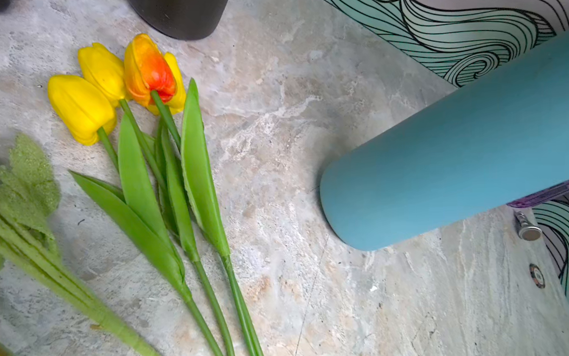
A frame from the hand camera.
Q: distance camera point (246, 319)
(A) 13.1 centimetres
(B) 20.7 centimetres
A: (B)
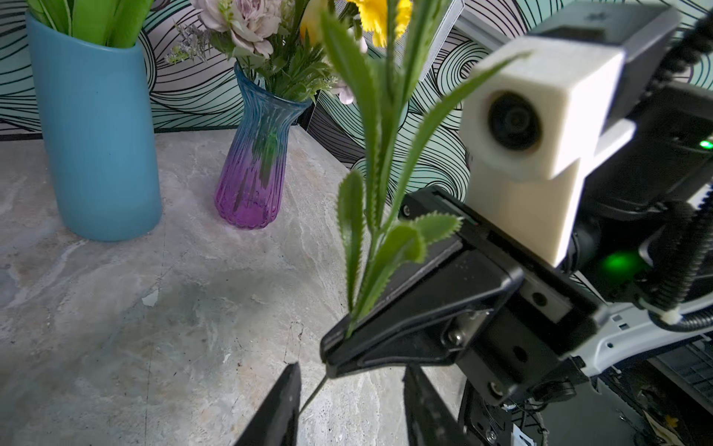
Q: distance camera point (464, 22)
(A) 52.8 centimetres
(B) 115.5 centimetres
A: (A)
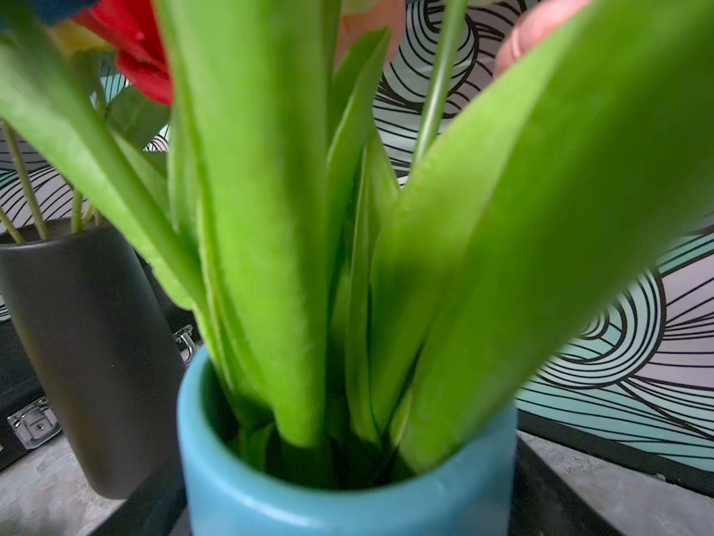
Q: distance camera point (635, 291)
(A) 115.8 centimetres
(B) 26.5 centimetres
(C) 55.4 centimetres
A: (B)
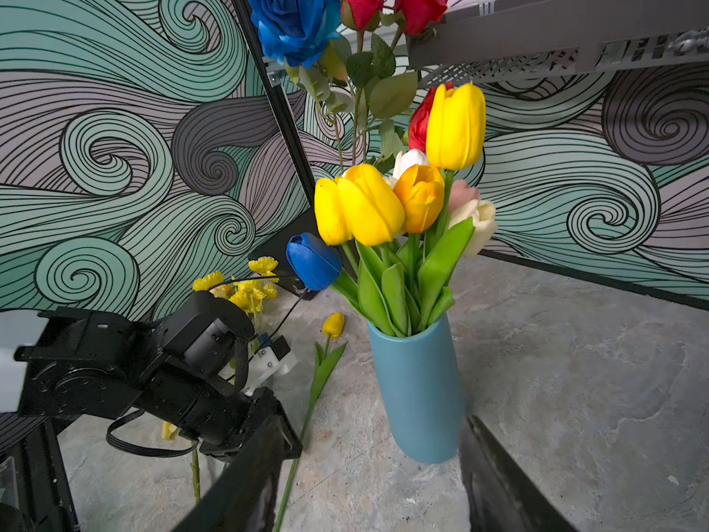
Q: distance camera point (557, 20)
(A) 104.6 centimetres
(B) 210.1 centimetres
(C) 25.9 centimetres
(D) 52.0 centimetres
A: (C)
